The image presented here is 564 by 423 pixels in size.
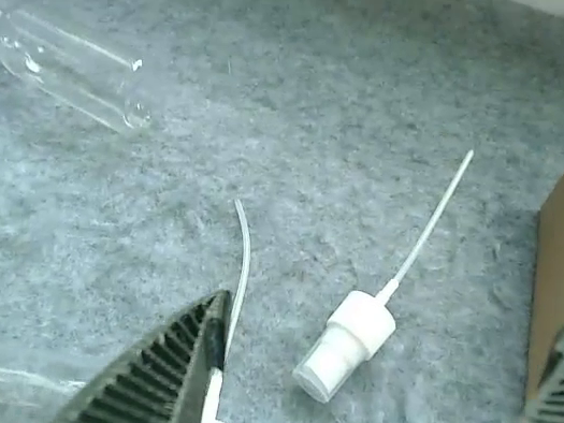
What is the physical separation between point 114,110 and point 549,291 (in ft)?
0.772

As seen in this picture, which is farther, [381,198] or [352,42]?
[352,42]

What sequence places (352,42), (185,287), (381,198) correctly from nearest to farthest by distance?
(185,287) < (381,198) < (352,42)

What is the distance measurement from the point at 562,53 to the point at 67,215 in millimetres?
344

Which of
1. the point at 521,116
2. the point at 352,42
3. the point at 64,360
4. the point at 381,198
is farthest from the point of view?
the point at 352,42

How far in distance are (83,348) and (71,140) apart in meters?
0.117

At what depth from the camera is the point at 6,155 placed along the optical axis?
0.801ft

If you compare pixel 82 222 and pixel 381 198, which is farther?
pixel 381 198

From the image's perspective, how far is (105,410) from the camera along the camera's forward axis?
8.0 cm

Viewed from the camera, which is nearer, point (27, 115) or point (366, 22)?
point (27, 115)

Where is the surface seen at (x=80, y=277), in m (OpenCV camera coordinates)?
(-0.087, 0.029, 0.208)

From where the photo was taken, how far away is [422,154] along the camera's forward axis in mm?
274

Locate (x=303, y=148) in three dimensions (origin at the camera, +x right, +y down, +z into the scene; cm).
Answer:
(1.2, -3.5, 26.8)

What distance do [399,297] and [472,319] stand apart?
32 millimetres

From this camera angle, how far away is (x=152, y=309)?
0.203 m

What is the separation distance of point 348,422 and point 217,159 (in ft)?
0.468

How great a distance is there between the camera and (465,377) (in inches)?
7.85

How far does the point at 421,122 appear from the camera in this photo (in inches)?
11.44

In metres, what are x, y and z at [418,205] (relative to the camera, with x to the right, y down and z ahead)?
(0.070, -0.003, 0.252)

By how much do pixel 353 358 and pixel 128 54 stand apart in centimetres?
23.0

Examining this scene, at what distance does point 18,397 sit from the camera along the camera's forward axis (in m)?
0.178

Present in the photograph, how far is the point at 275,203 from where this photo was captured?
9.56 inches

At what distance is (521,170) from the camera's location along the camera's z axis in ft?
0.902
